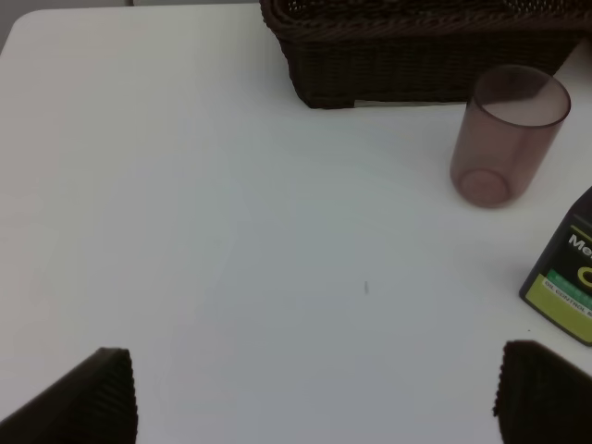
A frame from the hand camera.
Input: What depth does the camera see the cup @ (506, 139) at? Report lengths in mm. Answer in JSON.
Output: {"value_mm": 415}
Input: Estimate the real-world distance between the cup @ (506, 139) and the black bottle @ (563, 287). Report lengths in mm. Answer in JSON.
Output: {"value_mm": 113}
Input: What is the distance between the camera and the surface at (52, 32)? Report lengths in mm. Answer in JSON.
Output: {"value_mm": 657}
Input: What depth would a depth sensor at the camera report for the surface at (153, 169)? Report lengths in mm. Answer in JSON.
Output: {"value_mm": 512}
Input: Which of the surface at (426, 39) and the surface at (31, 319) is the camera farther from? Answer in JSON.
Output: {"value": "surface at (426, 39)"}
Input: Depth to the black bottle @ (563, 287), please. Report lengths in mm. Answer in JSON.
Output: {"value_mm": 378}
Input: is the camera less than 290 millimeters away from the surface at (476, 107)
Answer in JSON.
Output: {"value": false}
